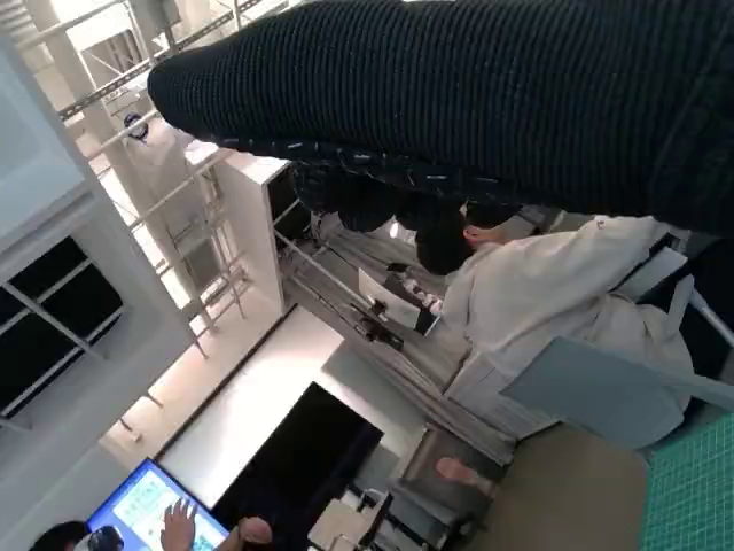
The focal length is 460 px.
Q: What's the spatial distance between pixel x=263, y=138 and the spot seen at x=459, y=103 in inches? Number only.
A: 1.4
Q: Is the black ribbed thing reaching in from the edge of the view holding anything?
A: Nothing that can be seen
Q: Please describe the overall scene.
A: This is a tilted view of an indoor room, with a large black ribbed shape across the top. Someone in a light top sits on a chair with their back to the camera, near a cluttered work area. Elsewhere there are a lit screen with hands in front of it, a dark panel, and white frames and pipes.
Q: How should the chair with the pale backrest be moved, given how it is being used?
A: Wait until the sitter gets up
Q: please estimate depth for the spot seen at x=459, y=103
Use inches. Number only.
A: 2.5
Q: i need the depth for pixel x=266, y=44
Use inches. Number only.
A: 3.0
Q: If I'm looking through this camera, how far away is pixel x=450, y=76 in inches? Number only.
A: 2.5
